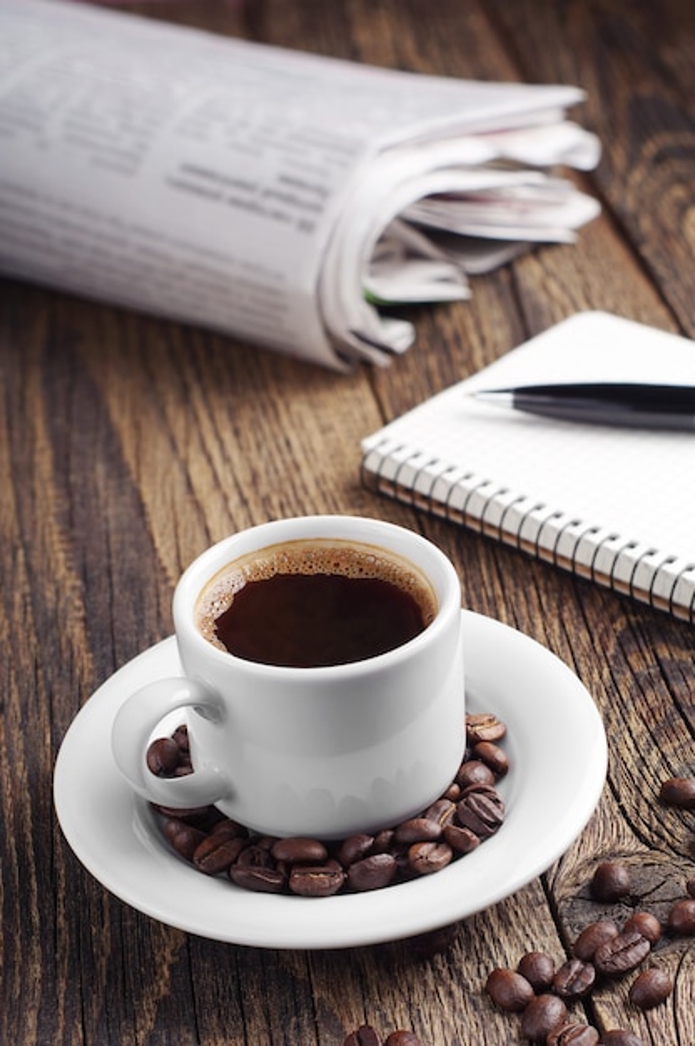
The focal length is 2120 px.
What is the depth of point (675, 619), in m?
0.574
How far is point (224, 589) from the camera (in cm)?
49.8
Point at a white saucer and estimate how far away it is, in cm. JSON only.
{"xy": [351, 918], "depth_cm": 44.6}
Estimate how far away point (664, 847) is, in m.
0.495
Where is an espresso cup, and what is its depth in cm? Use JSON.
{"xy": [309, 680], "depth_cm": 45.4}
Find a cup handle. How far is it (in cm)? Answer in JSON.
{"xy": [141, 732], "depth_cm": 47.2}
